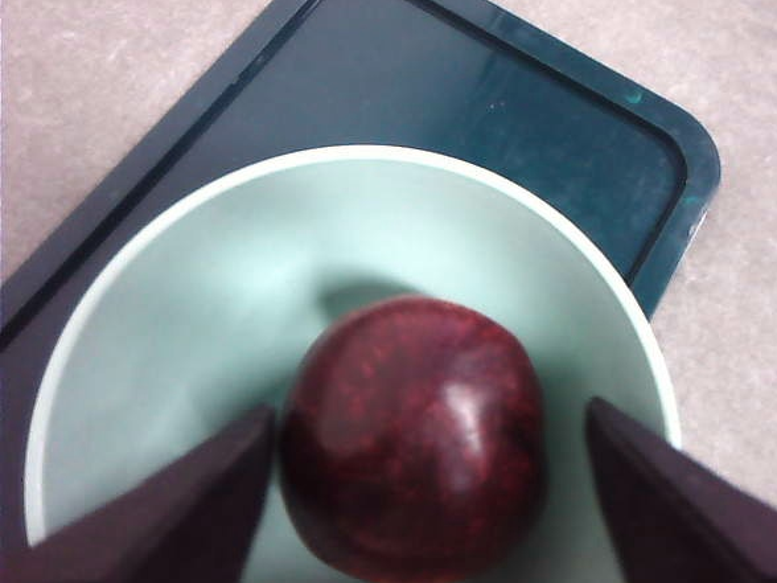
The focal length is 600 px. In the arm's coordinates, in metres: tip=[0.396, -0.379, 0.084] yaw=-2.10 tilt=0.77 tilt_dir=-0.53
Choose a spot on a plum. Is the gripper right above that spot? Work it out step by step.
Plum: at (411, 450)
Where the gripper would land: (437, 417)
Gap right in the image ≈ -0.004 m
Gap up in the image ≈ -0.008 m
Image right, in the arm's axes = (cos(yaw), sin(yaw)) = (cos(-2.10), sin(-2.10)) = (-0.505, -0.863)
Image up, in the arm's axes = (-sin(yaw), cos(yaw)) = (0.863, -0.505)
Move = gap right × image right + gap up × image up = -0.004 × (-0.505, -0.863) + (-0.008) × (0.863, -0.505) = (-0.005, 0.007) m
New position = tip + move = (0.396, -0.379) + (-0.005, 0.007) = (0.391, -0.372) m
Length of the move = √((-0.005)² + 0.007²) = 0.009 m
Lined up (within 0.02 m)? 0.009 < 0.02, so yes
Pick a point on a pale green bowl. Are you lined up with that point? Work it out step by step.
Pale green bowl: at (173, 299)
Where the gripper would land: (437, 417)
Gap right in the image ≈ -0.061 m
Gap up in the image ≈ 0.029 m
Image right, in the arm's axes = (cos(yaw), sin(yaw)) = (cos(-2.10), sin(-2.10)) = (-0.505, -0.863)
Image up, in the arm's axes = (-sin(yaw), cos(yaw)) = (0.863, -0.505)
Move = gap right × image right + gap up × image up = -0.061 × (-0.505, -0.863) + 0.029 × (0.863, -0.505) = (0.056, 0.038) m
New position = tip + move = (0.396, -0.379) + (0.056, 0.038) = (0.452, -0.341) m
Length of the move = √(0.056² + 0.038²) = 0.068 m
Lined up (within 0.02 m)? 0.068 ≥ 0.02, so no
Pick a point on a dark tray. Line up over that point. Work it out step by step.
Dark tray: at (395, 76)
Where the gripper would land: (437, 417)
Gap right in the image ≈ -0.014 m
Gap up in the image ≈ 0.126 m
Image right, in the arm's axes = (cos(yaw), sin(yaw)) = (cos(-2.10), sin(-2.10)) = (-0.505, -0.863)
Image up, in the arm's axes = (-sin(yaw), cos(yaw)) = (0.863, -0.505)
Move = gap right × image right + gap up × image up = -0.014 × (-0.505, -0.863) + 0.126 × (0.863, -0.505) = (0.116, -0.052) m
New position = tip + move = (0.396, -0.379) + (0.116, -0.052) = (0.512, -0.431) m
Length of the move = √(0.116² + (-0.052)²) = 0.127 m
Lined up to begin with (within 0.02 m)? 0.127 ≥ 0.02, so no
